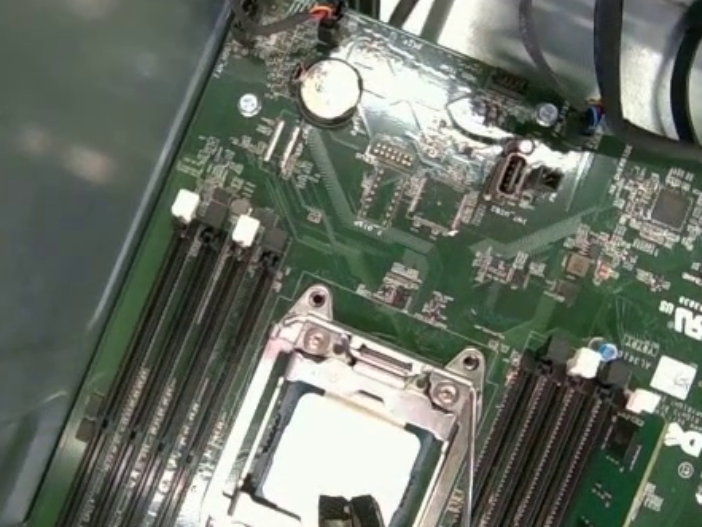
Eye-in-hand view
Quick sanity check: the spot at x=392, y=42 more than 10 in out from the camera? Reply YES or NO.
NO.

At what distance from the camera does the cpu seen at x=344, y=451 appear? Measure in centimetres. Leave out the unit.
20.4

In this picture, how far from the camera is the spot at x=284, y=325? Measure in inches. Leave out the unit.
8.1

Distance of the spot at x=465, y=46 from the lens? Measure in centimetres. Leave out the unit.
23.1

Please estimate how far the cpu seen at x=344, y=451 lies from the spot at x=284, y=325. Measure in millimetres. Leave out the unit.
45

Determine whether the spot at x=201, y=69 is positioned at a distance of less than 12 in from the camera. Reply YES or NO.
YES.

